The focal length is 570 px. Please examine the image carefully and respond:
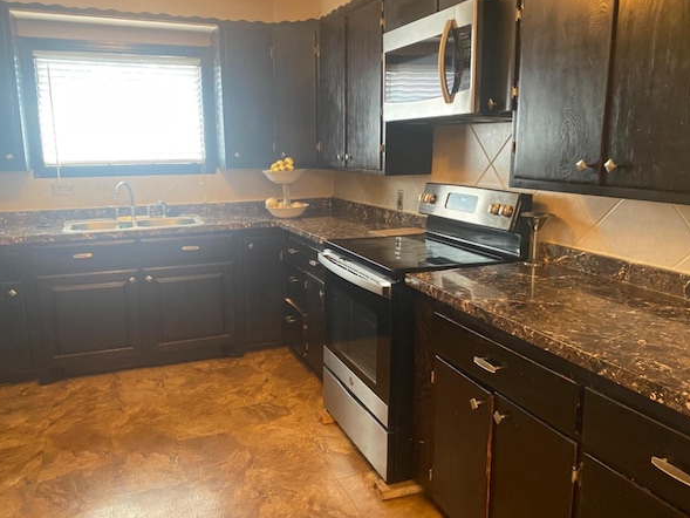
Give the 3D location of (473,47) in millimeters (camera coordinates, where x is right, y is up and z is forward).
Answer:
(455, 748, 2012)

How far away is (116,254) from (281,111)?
140 cm

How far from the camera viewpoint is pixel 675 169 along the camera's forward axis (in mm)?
1393

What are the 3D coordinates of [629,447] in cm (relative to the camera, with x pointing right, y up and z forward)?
(61, -40, 123)

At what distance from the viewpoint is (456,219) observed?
8.58 ft

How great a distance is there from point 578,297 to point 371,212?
6.65 feet

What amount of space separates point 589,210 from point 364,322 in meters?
0.96

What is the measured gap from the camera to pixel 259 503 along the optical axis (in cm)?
220

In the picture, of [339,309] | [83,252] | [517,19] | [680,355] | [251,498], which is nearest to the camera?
[680,355]

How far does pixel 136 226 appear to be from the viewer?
347 cm

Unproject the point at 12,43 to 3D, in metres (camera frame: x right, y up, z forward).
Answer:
(-1.90, 1.23, 3.21)

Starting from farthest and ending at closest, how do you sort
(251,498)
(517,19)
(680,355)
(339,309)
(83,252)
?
1. (83,252)
2. (339,309)
3. (251,498)
4. (517,19)
5. (680,355)

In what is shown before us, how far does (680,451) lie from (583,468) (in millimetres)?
278

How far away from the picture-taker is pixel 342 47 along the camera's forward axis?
3278mm

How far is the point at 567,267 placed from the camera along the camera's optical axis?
217cm

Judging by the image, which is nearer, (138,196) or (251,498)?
(251,498)

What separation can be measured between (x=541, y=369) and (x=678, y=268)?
2.24ft

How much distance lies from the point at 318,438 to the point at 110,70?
270cm

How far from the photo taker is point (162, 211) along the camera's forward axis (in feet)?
12.7

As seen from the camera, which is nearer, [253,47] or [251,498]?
[251,498]

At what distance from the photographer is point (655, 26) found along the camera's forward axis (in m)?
1.40

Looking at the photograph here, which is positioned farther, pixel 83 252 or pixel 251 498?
pixel 83 252

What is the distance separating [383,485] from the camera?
2.23 metres
